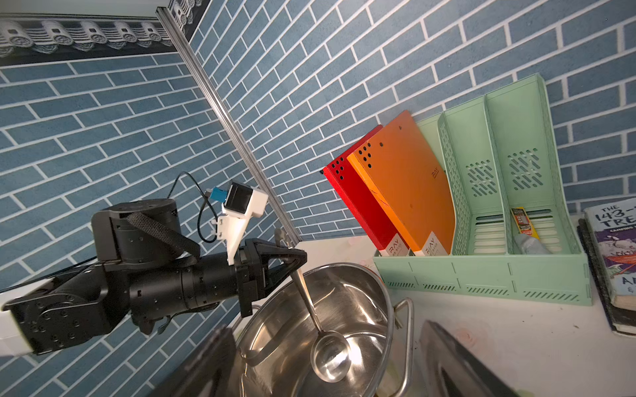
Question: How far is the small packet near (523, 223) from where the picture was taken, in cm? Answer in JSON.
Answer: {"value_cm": 47.5}

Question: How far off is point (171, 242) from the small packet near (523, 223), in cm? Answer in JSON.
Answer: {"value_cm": 63.7}

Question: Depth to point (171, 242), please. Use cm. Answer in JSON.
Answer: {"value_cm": 24.0}

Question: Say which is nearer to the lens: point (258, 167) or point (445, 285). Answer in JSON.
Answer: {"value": "point (445, 285)"}

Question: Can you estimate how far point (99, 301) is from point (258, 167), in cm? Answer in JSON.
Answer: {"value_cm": 78.7}

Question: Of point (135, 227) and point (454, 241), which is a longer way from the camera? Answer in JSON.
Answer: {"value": "point (454, 241)"}

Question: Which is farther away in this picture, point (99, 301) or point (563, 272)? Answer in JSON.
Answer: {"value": "point (563, 272)"}

